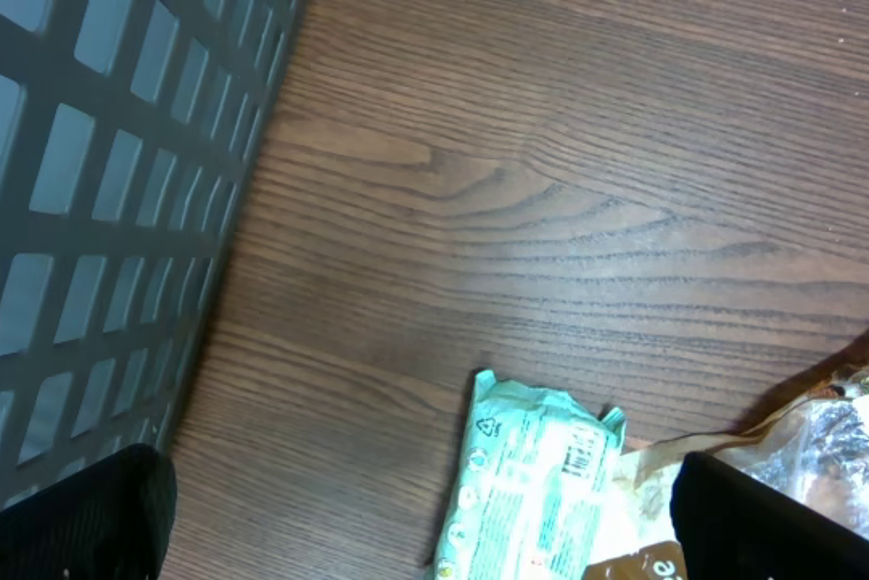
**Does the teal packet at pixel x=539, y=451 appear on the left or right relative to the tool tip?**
right

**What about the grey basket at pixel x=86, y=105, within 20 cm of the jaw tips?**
Yes

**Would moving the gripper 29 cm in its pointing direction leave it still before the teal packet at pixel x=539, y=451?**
No

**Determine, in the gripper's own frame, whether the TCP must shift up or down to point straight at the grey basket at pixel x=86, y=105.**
Up

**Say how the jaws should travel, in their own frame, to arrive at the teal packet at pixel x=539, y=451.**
Right 6.2 cm, then down 11.2 cm, then forward 12.6 cm

